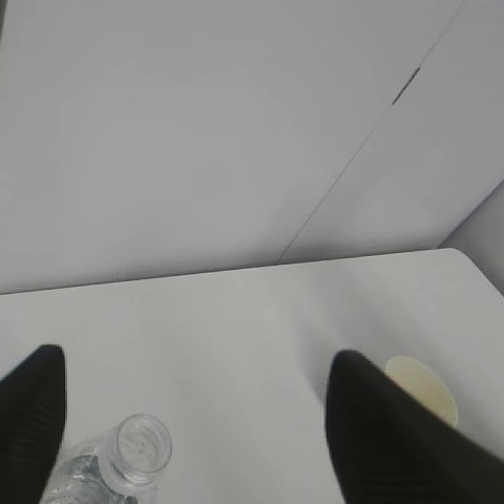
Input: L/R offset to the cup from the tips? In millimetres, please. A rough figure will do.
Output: Around 216 mm right.
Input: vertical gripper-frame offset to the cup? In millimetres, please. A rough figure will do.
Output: About 240 mm down.
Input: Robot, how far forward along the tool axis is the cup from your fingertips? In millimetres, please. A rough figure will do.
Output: Something like 312 mm.
